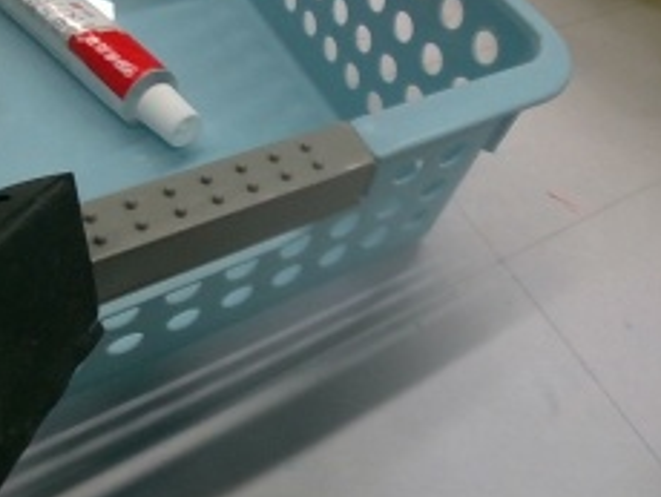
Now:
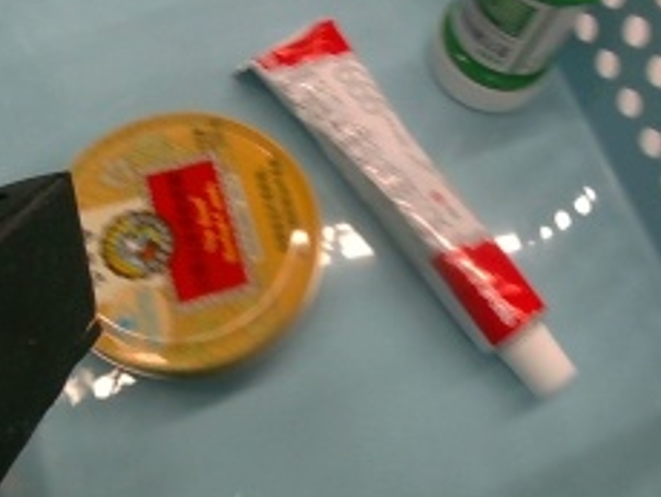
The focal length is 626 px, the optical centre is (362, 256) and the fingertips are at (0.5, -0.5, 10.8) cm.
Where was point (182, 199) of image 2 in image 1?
out of view
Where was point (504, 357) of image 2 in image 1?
[139, 116]
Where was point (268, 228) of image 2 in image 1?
out of view
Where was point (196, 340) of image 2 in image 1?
out of view
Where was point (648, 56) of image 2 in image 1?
out of view
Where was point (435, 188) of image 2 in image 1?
[75, 1]
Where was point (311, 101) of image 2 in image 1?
out of view
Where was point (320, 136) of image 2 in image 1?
out of view
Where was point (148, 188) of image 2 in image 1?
out of view
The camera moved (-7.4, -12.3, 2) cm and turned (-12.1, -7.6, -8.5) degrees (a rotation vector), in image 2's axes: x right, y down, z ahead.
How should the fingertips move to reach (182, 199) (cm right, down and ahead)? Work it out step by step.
Match in image 1: out of view, so can't triangulate
Estimated depth: about 16.1 cm
Right of the camera = (x - centre x) * depth / focal length = (182 - 362) * 16.1 / 626 = -4.6 cm
Down from the camera = (y - centre y) * depth / focal length = (199 - 256) * 16.1 / 626 = -1.5 cm
From the fingertips = (right, down, depth) - fingertips = (-4.6, -1.5, 16.1) - (0.5, -0.5, 10.8) = (-5.1, -1.0, 5.3) cm
Between the fingers? no
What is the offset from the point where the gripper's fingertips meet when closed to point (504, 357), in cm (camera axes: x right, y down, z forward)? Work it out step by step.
Match in image 1: (139, 116)
Lens distortion: small
With the camera's turn undone = (139, 116) rotated by (12.1, 7.6, 8.5) degrees = (249, -51)
Parallax in y = -51 - 357 = -408 px
Pixels from centre = -51 - 256 = -307 px
Depth = (focal length * move down - pixels from centre * move ahead) / parallax = (626 * (-12.3) - (-307) * 2) / (-408) = (-7699.8 - (-614)) / (-408) = -7085.8 / (-408) = 17.4 cm
Right of the camera = (x - centre x) * depth / focal length = (504 - 362) * 17.4 / 626 = 3.9 cm
Down from the camera = (y - centre y) * depth / focal length = (357 - 256) * 17.4 / 626 = 2.8 cm
From the fingertips = (right, down, depth) - fingertips = (3.9, 2.8, 17.4) - (0.5, -0.5, 10.8) = (3.4, 3.3, 6.6) cm
Between the fingers? no
